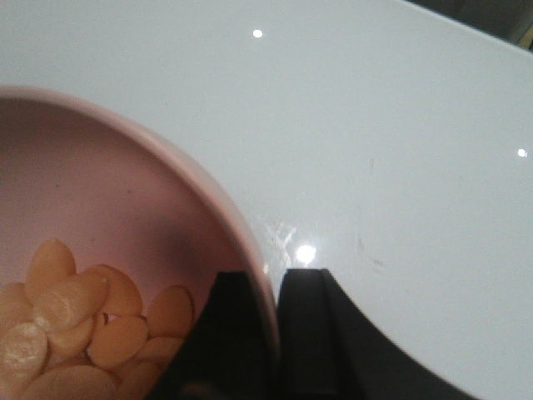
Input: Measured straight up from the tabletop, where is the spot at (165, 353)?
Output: 15.1cm
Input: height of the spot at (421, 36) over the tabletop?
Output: 0.0cm
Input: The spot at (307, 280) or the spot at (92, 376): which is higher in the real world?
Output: the spot at (307, 280)
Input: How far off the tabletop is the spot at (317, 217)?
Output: 0.0cm
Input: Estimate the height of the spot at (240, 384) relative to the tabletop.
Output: 23.2cm
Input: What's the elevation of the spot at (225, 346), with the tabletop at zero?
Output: 22.4cm
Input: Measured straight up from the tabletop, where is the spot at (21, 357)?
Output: 15.2cm
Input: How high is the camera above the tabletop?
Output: 30.9cm
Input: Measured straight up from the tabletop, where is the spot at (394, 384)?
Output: 23.8cm
